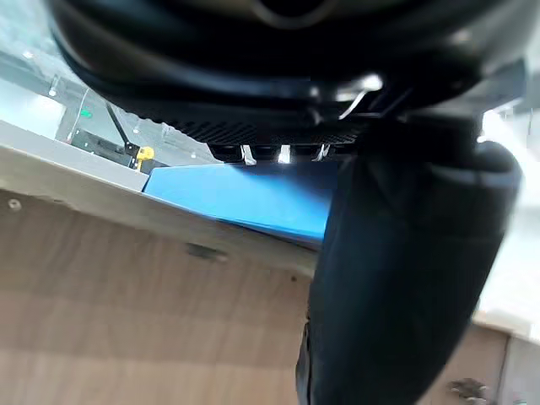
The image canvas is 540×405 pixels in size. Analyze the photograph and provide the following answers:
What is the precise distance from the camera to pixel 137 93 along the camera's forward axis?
5.4 cm

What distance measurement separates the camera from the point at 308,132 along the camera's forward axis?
0.218 feet

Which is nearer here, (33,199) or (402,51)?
(402,51)

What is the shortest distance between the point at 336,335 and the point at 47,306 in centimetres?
16.0

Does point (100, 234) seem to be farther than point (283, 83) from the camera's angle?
Yes

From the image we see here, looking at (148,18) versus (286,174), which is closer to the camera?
(148,18)

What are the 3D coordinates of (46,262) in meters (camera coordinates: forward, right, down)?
(0.139, -0.129, 0.027)

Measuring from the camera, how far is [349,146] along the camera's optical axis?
0.077 metres

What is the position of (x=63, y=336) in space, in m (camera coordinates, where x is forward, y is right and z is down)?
(0.139, -0.121, 0.068)

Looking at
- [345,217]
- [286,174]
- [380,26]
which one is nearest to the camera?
[380,26]

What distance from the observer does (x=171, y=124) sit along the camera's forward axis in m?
0.069

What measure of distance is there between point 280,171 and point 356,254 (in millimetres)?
77

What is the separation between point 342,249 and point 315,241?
1.74 inches

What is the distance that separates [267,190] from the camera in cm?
13.0

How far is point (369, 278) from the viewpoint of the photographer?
6.0cm

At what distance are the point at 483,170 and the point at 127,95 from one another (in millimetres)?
76

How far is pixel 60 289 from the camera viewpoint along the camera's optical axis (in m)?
0.140

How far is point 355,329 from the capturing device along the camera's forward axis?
63mm

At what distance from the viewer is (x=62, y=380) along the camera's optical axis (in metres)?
0.135

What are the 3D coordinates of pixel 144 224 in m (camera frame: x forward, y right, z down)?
(0.163, -0.088, 0.007)

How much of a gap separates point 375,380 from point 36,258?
6.86 inches

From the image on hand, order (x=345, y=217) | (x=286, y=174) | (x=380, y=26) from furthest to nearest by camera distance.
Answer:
1. (x=286, y=174)
2. (x=345, y=217)
3. (x=380, y=26)

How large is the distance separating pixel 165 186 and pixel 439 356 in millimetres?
197
